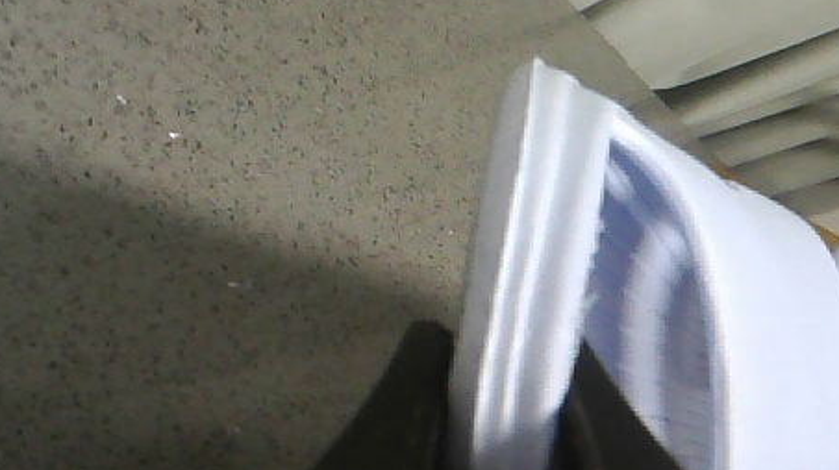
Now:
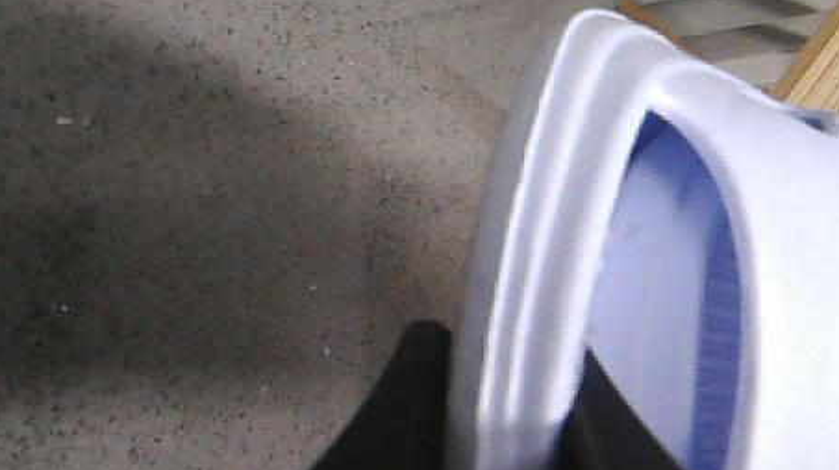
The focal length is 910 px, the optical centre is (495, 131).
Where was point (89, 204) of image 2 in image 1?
[254, 348]
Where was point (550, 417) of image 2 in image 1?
moved
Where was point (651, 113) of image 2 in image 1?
[625, 204]
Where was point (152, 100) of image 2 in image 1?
[296, 268]
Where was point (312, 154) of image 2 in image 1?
[423, 309]
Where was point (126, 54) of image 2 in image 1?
[276, 233]
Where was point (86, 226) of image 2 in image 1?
[252, 365]
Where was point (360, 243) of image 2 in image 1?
hidden
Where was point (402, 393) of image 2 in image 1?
on the gripper
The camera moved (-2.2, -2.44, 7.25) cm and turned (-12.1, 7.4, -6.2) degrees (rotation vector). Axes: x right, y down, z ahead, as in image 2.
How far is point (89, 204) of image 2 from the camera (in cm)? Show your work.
Same point in image 1: (254, 348)
Lens distortion: small
With the camera's turn undone = (254, 348) rotated by (12.1, -7.4, 6.2) degrees = (118, 123)
Parallax in y = 123 - 204 = -81 px
Pixels from centre = 123 - 131 = -8 px
Depth = (focal length * move down - pixels from centre * move ahead) / parallax = (910 * (-2.44) - (-8) * 7.25) / (-81) = (-2220.4 - (-58)) / (-81) = -2162.4 / (-81) = 26.7 cm
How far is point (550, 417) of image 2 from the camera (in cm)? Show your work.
Same point in image 1: it moved, so can't triangulate
Depth by eye: about 9.0 cm
